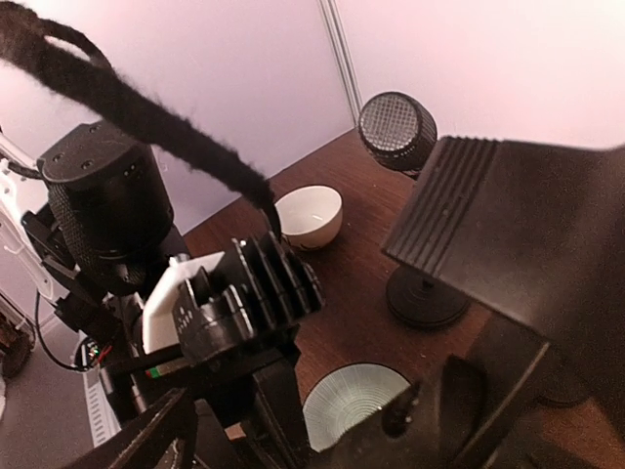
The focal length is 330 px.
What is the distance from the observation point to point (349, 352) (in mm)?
381

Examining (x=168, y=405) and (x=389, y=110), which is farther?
(x=389, y=110)

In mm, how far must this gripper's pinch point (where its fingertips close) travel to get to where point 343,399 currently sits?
240

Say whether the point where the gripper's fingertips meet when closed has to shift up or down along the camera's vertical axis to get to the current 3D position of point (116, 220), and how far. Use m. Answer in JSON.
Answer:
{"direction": "up", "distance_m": 0.060}

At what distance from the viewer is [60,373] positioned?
0.46m

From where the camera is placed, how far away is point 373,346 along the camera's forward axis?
14.89 inches

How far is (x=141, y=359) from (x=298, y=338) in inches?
12.24

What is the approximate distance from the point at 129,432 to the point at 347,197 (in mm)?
571

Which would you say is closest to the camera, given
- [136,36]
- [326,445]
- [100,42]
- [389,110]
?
[389,110]

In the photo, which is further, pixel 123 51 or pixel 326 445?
pixel 123 51

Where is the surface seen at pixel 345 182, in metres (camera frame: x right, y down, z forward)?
(0.055, -0.100, 0.654)

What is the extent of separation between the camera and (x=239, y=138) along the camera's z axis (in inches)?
28.66

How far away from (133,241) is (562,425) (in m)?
0.40

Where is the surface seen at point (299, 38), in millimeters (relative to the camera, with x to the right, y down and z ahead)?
(-43, -463, 700)

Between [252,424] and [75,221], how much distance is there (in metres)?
0.13

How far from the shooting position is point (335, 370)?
307 millimetres

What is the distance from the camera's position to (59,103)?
0.46m

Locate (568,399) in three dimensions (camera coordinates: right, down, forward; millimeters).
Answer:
(254, 169, 238)

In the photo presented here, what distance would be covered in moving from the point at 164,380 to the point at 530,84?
2.006 ft

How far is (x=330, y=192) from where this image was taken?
528 millimetres

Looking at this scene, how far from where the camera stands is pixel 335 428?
0.29 m

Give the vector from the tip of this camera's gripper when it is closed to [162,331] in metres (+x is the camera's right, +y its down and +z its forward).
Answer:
(-0.065, -0.014, 0.029)

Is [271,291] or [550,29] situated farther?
[550,29]

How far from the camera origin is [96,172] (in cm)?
11.6

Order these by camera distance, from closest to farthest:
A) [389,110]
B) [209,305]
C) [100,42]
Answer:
1. [209,305]
2. [389,110]
3. [100,42]

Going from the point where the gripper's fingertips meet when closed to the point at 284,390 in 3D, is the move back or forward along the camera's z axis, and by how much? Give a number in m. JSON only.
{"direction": "forward", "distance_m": 0.041}

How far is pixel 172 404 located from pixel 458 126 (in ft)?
2.30
